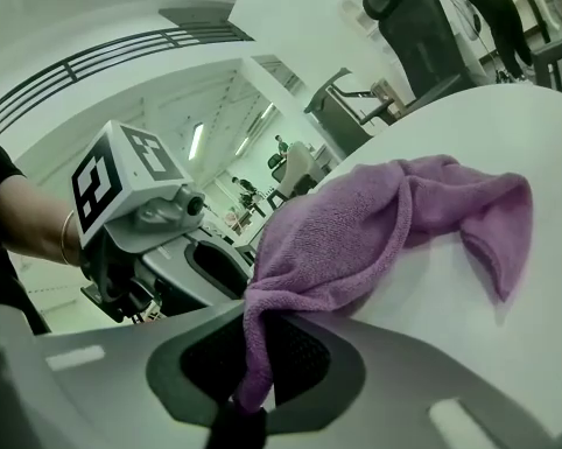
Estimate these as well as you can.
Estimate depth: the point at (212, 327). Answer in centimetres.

roughly 6.8 cm

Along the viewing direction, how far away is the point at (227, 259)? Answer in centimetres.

roughly 16.1 cm

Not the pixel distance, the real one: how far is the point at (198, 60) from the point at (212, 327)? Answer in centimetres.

roughly 297.6 cm

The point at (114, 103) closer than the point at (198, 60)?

yes

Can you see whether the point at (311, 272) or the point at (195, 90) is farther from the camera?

the point at (195, 90)

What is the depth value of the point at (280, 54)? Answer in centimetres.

roughly 253.8 cm

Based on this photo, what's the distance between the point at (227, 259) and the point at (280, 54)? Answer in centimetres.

roughly 402.6 cm

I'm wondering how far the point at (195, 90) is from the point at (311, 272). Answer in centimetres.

roughly 347.5 cm

